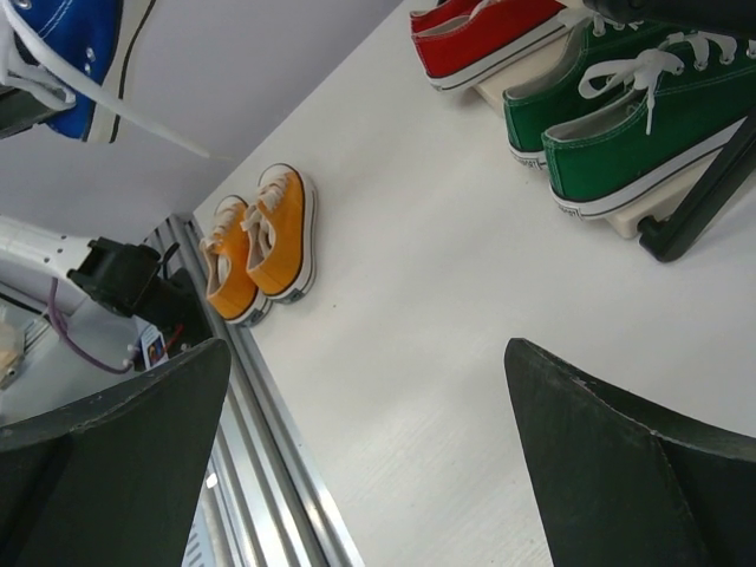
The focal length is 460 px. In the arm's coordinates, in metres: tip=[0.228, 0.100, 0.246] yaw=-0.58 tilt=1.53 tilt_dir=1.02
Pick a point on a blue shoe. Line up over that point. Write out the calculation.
Blue shoe: pixel (79, 40)
Going straight down, the gripper lands at: (540, 501)
Offset right in the image ≈ -0.139 m
Offset up in the image ≈ 0.191 m
Image right, in the arm's axes = (cos(yaw), sin(yaw)) = (cos(-0.58), sin(-0.58)) = (0.836, -0.548)
Image up, in the arm's axes = (-sin(yaw), cos(yaw)) = (0.548, 0.836)
Move = offset right × image right + offset up × image up = -0.139 × (0.836, -0.548) + 0.191 × (0.548, 0.836) = (-0.012, 0.236) m
Goal = tip + move = (0.228, 0.100) + (-0.012, 0.236) = (0.216, 0.336) m
Length of the move = √((-0.012)² + 0.236²) = 0.236 m
Lined up already (within 0.02 m)? 0.236 ≥ 0.02, so no
